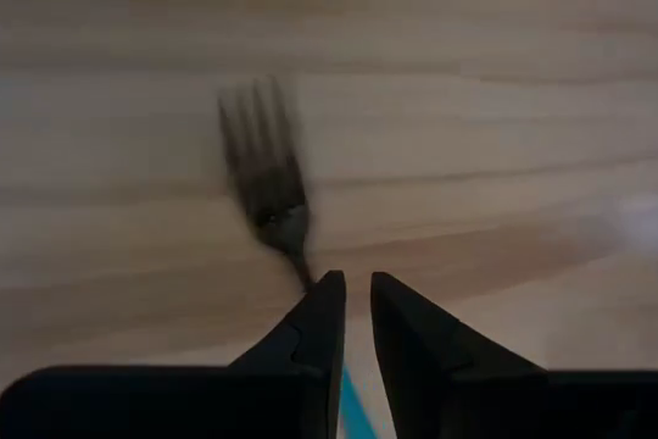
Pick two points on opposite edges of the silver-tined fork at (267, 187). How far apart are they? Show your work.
Physical size ≈ 2.2 cm
Edge pixels: (237, 194), (302, 181)
Size in pixels = √((302 − 237)² + (194 − 181)²) = 66 px
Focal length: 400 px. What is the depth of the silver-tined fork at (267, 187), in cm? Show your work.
Distance = focal length × physical size / size in pixels = 400 × 2.2 / 66 = 13.3 cm
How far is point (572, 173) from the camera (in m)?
0.182
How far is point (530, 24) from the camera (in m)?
0.163
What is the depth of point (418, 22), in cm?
14.3
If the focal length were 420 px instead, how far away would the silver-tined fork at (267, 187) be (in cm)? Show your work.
Distance = focal length × physical size / size in pixels = 420 × 2.2 / 66 = 14.0 cm
